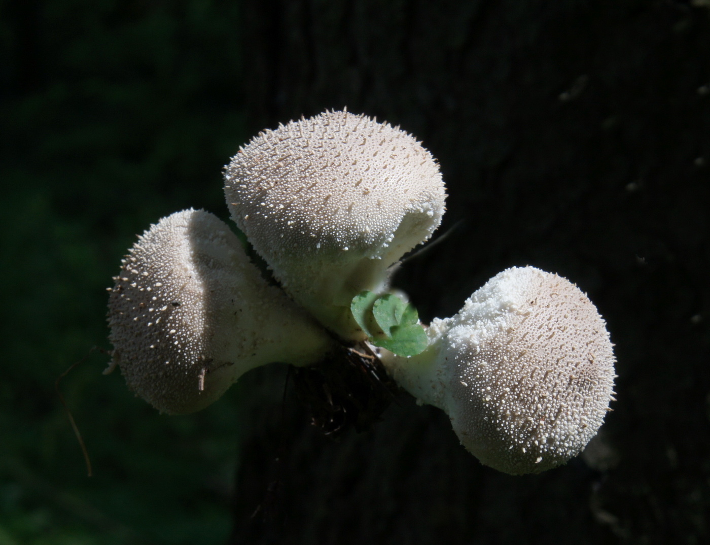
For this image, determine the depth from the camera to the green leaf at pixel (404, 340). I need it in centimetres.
14.4cm

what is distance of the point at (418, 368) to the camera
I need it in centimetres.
15.1cm

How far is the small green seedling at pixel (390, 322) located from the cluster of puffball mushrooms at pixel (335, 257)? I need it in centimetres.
1.7cm

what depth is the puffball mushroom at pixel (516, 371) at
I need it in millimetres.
132mm

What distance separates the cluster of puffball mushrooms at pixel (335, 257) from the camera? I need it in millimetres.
137mm

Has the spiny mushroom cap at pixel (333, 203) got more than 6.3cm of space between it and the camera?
yes

